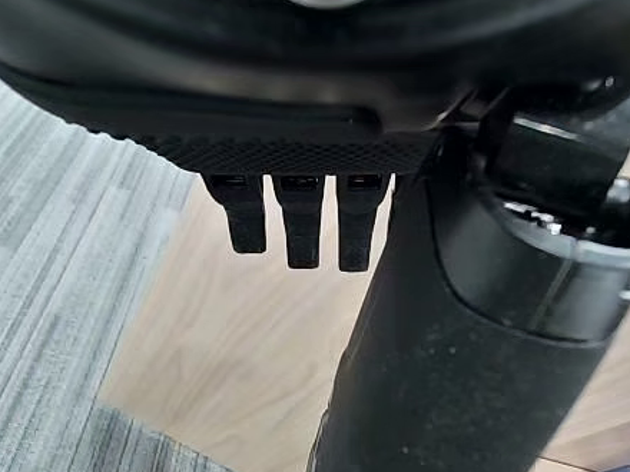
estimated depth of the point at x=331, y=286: 37.0 cm.
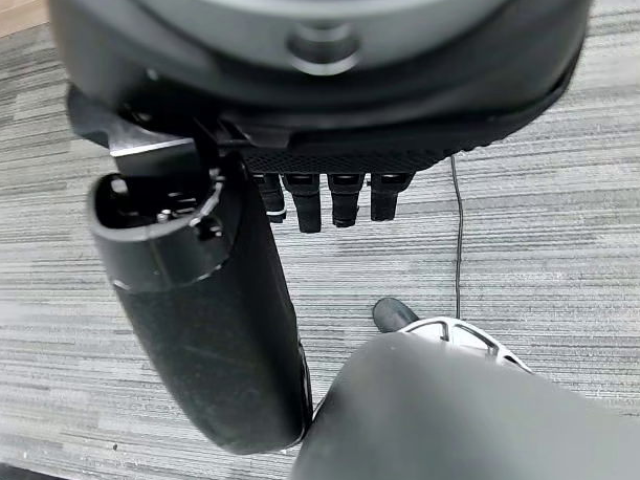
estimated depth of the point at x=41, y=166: 84.6 cm.
